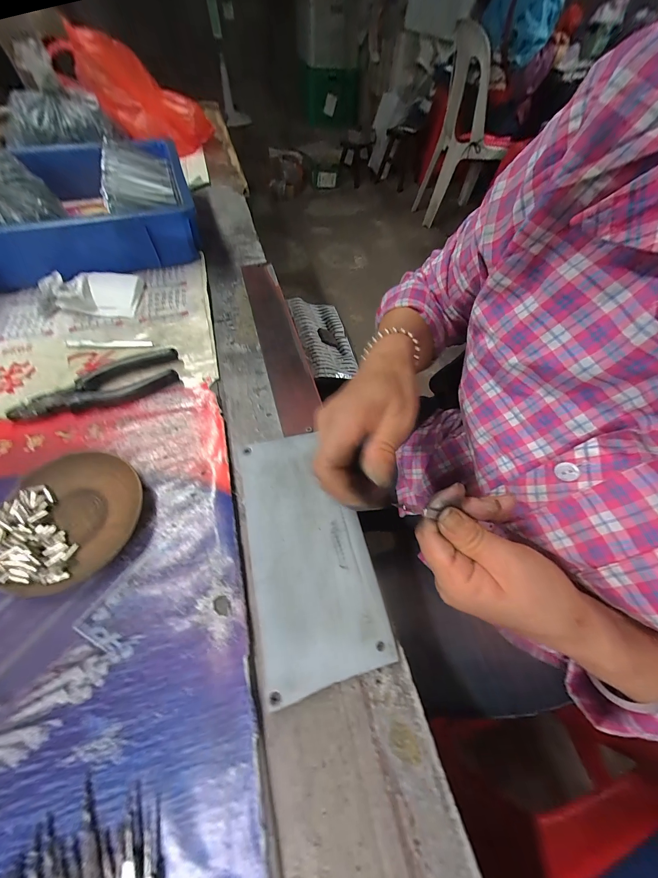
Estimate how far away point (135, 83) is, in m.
0.591
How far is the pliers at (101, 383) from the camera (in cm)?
33.3
